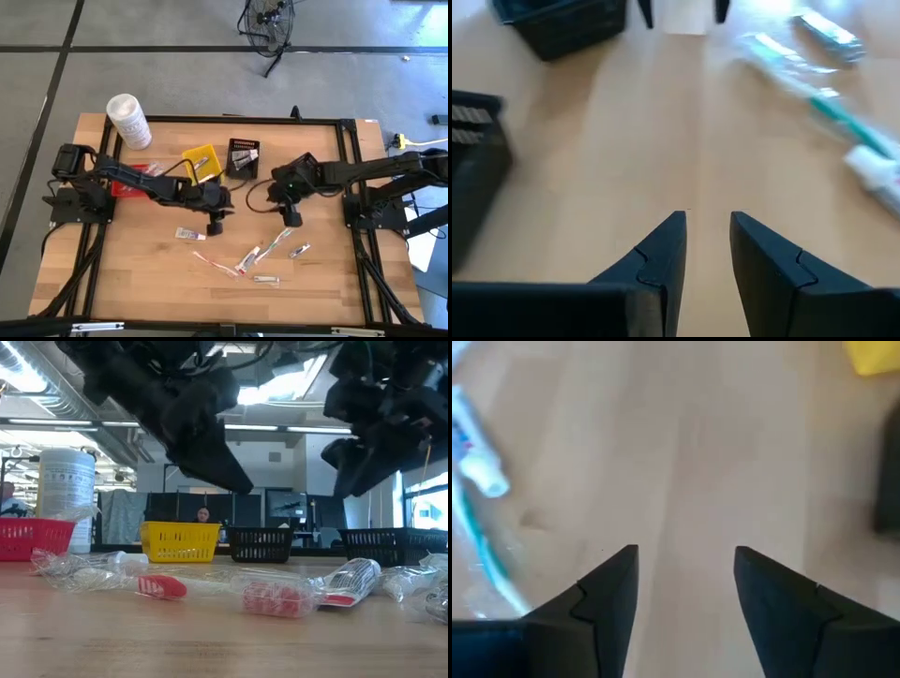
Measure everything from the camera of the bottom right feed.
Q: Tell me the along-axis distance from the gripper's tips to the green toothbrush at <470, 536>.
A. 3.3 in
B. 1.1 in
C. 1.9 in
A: A. 3.3 in
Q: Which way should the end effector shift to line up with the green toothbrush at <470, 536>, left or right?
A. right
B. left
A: B. left
